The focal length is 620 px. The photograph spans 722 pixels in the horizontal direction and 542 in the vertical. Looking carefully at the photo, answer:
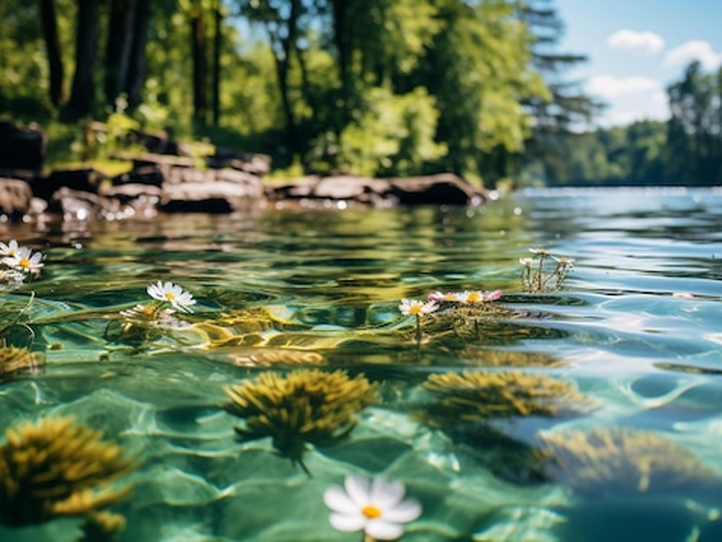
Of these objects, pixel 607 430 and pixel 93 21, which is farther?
pixel 93 21

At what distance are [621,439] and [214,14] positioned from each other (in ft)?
81.8

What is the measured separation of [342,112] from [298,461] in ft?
71.3

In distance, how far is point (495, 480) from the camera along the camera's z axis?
139 cm

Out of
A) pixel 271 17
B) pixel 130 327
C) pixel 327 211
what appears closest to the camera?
pixel 130 327

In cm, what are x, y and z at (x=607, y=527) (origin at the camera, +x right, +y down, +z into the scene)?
(48, 50, 120)

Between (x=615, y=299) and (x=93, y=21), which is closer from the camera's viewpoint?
(x=615, y=299)

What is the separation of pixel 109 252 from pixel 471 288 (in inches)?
136

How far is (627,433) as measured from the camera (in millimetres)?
1525

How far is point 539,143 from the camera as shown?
56947 mm

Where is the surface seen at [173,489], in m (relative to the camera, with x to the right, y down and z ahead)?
(-0.42, 0.49, 1.39)

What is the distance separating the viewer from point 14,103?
1641 centimetres

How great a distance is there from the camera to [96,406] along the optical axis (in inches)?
68.1

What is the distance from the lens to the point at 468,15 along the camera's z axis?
29.6 meters

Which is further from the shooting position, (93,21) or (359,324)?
(93,21)

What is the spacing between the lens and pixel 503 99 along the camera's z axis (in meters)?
32.7

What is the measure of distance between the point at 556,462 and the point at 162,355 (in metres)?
1.41

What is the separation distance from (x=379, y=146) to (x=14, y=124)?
40.0 feet

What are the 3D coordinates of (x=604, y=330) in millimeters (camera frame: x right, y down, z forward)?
(976, 239, 2489)

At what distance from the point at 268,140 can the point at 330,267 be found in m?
20.4

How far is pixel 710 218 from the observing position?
427 inches

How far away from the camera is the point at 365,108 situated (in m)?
22.7

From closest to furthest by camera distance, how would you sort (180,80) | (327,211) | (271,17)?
(327,211)
(271,17)
(180,80)
